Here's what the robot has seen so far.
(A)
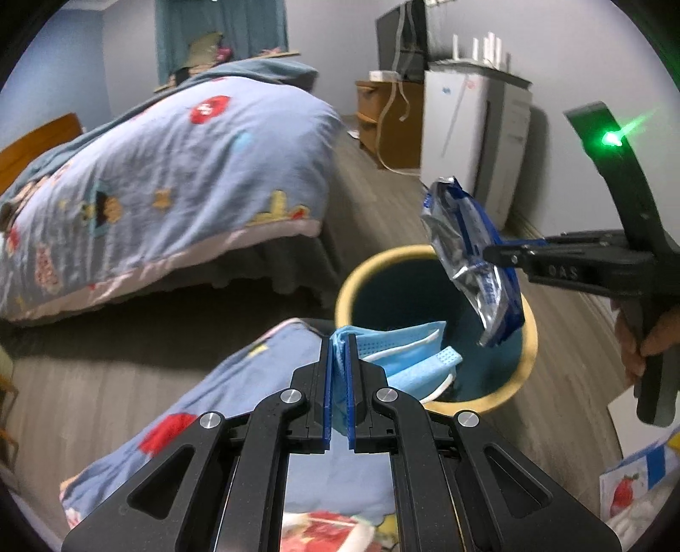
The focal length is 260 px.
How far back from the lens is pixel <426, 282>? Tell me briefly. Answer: About 41.2 centimeters from the camera.
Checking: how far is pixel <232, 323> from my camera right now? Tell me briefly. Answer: The depth is 63.0 centimeters.
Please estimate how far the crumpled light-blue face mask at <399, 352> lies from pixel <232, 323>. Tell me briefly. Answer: Roughly 58.9 centimeters.
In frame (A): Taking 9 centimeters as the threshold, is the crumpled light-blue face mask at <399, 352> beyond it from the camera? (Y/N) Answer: Y
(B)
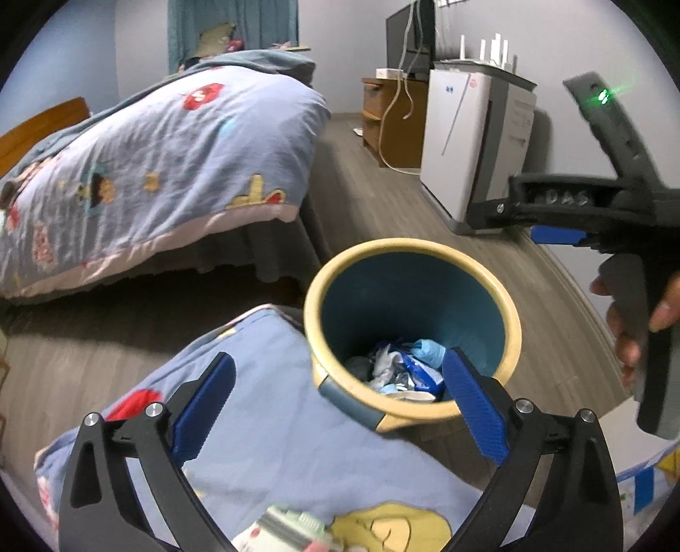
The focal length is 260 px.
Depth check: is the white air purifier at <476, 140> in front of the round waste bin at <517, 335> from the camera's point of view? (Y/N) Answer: N
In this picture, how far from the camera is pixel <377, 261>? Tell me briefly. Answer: That's 37.9 centimeters.
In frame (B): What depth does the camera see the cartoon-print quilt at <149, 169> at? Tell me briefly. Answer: About 34.1 centimeters.
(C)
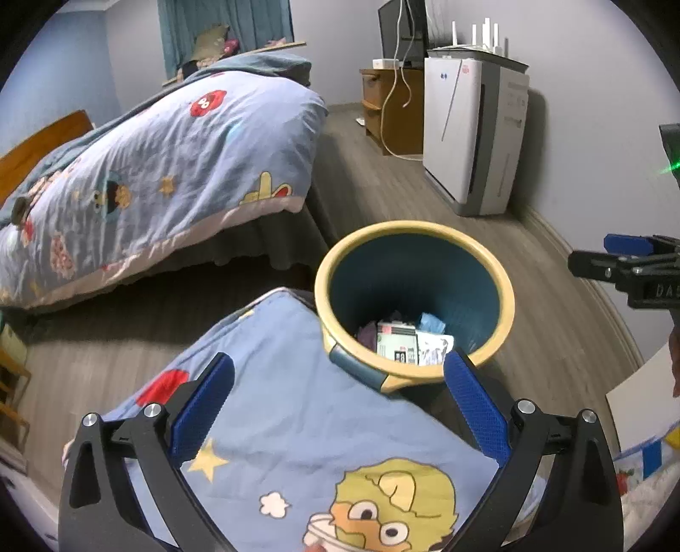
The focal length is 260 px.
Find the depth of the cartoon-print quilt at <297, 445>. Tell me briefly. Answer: About 22.2 centimeters from the camera.
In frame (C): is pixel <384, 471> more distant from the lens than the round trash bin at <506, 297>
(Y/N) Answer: N
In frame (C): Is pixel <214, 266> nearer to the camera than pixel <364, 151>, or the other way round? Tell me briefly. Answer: It's pixel <214, 266>.
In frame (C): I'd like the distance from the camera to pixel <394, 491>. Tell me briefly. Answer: I'd say 18.2 centimeters.
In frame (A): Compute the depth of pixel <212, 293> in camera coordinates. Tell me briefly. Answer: 70.4 centimeters or so.
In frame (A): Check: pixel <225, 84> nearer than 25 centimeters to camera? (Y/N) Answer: N
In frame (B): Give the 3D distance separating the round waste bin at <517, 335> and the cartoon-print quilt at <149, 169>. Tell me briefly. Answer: approx 61.0 centimeters
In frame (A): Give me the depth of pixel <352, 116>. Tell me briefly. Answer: Its depth is about 253.3 centimeters.
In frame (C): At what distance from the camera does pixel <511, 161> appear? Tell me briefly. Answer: It's 70.5 centimeters away.
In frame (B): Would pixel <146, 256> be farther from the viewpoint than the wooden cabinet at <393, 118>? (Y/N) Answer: N
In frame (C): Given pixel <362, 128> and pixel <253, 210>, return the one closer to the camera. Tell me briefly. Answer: pixel <253, 210>
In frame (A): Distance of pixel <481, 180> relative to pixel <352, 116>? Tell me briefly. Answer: ~238.5 centimeters
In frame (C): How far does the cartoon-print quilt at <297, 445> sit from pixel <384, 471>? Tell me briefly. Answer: ~8.9 centimeters
